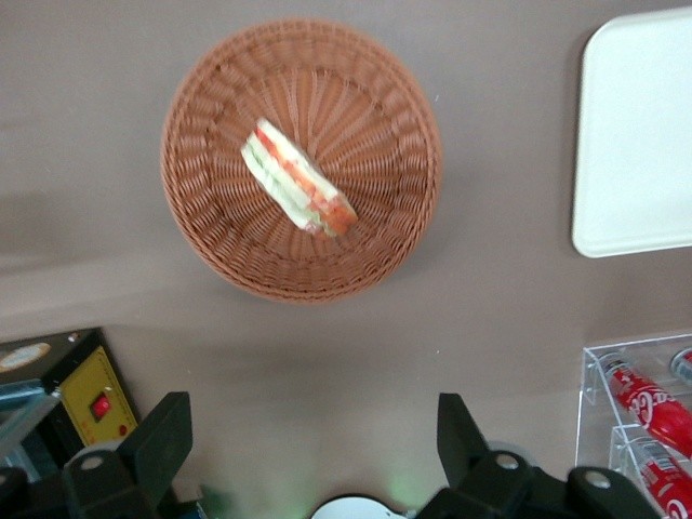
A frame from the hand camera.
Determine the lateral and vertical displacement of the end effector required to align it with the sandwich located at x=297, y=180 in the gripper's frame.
Left by 3.5 centimeters / up by 9.2 centimeters.
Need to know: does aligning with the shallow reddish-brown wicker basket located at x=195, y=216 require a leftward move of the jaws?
Yes.
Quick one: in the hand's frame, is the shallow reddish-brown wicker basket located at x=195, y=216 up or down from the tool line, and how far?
Up by 5.5 centimeters.
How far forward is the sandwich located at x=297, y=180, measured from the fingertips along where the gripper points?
25.2 centimeters.
